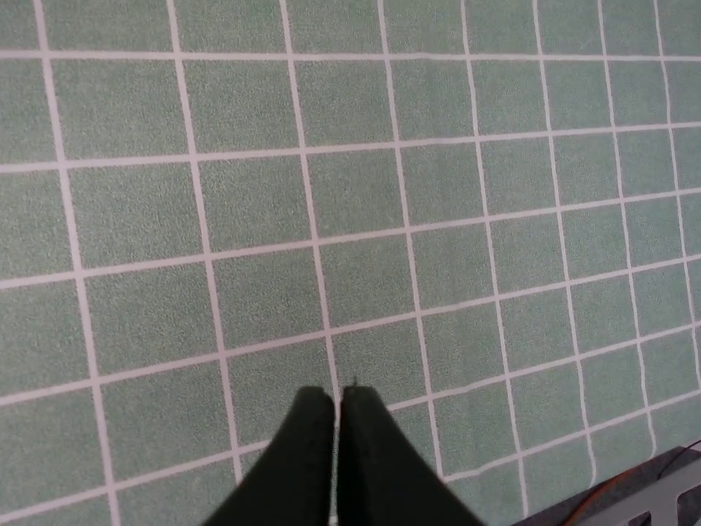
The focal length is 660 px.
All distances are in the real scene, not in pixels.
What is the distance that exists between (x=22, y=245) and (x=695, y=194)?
36.9 centimetres

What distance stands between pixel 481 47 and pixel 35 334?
0.784ft

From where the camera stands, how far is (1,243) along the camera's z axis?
0.219m

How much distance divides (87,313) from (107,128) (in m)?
0.067

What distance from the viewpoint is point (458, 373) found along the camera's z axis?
312mm

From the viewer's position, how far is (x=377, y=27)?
0.297 metres

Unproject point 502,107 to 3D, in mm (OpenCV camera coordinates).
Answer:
(75, -77, 333)

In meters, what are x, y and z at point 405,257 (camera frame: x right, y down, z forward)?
(0.025, -0.002, 0.300)

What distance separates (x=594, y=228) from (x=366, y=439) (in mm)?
301

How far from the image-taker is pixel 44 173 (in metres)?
0.226

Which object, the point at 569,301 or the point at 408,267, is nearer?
the point at 408,267

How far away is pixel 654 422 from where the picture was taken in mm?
379

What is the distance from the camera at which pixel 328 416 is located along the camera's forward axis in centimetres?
10.1

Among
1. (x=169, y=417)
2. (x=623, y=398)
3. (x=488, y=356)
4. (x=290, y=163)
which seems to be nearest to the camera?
(x=169, y=417)

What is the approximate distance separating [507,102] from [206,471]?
22.5 cm

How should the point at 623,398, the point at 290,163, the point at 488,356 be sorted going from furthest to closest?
the point at 623,398 → the point at 488,356 → the point at 290,163

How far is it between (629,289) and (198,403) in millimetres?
249

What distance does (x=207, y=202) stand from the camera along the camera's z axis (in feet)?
0.836

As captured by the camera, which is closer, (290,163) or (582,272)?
(290,163)

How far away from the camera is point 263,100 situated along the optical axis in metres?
0.268

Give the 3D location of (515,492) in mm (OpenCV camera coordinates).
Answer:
(80, 112, 326)

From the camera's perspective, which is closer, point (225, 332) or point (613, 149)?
point (225, 332)

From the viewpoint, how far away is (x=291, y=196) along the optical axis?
0.273 metres
